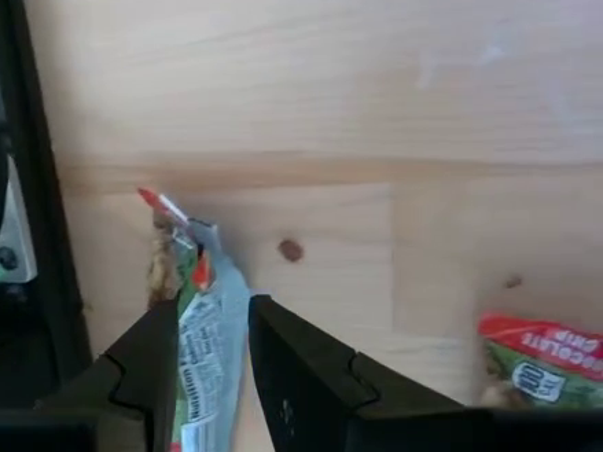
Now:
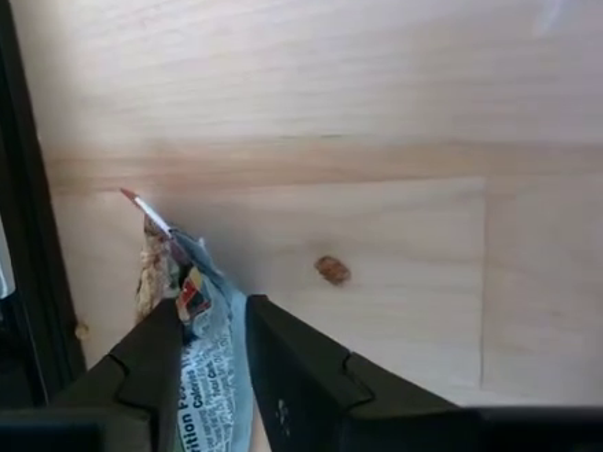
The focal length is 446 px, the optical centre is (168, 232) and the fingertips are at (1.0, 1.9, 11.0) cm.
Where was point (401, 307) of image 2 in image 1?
[339, 276]
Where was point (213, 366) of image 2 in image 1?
[205, 329]
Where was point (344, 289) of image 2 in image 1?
[299, 264]
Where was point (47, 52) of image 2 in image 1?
[61, 80]
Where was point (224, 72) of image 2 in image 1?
[210, 103]
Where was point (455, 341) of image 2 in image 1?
[375, 300]
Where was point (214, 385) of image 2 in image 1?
[207, 345]
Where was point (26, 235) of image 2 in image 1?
[43, 229]
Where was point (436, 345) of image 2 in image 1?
[363, 303]
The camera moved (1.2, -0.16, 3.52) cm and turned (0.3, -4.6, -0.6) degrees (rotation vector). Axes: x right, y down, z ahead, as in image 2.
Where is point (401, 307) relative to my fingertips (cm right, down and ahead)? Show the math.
Match in image 1: (339, 276)
Lens distortion: small
With the camera's turn undone = (339, 276) rotated by (-0.3, 4.6, 0.6) degrees = (381, 282)
Shift in y = 282 - 307 = -25 px
Pixels from centre = 282 - 232 = 50 px
Depth = (focal length * move down - pixels from centre * move ahead) / shift = (446 * (-0.16) - 50 * 3.52) / (-25) = (-71.36 - 176) / (-25) = -247.36 / (-25) = 9.9 cm
Right of the camera = (x - centre x) * depth / focal length = (401 - 168) * 9.9 / 446 = 5.2 cm
Down from the camera = (y - centre y) * depth / focal length = (307 - 232) * 9.9 / 446 = 1.7 cm
Offset = (right, down, depth) - fingertips = (5.2, 1.7, 9.9) - (1.0, 1.9, 11.0) = (4.2, -0.2, -1.1) cm
Is that point where the fingertips would close? maybe
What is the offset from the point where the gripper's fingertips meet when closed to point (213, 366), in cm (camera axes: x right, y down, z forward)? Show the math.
Match in image 1: (205, 329)
Lens distortion: small
With the camera's turn undone = (205, 329) rotated by (-0.3, 4.6, 0.6) degrees = (240, 333)
Shift in y = 333 - 366 = -33 px
Pixels from centre = 333 - 232 = 101 px
Depth = (focal length * move down - pixels from centre * move ahead) / shift = (446 * (-0.16) - 101 * 3.52) / (-33) = (-71.36 - 355.52) / (-33) = -426.88 / (-33) = 12.9 cm
Right of the camera = (x - centre x) * depth / focal length = (213 - 168) * 12.9 / 446 = 1.3 cm
Down from the camera = (y - centre y) * depth / focal length = (366 - 232) * 12.9 / 446 = 3.9 cm
Offset = (right, down, depth) - fingertips = (1.3, 3.9, 12.9) - (1.0, 1.9, 11.0) = (0.3, 2.0, 1.9) cm
Is that point where the fingertips would close? no
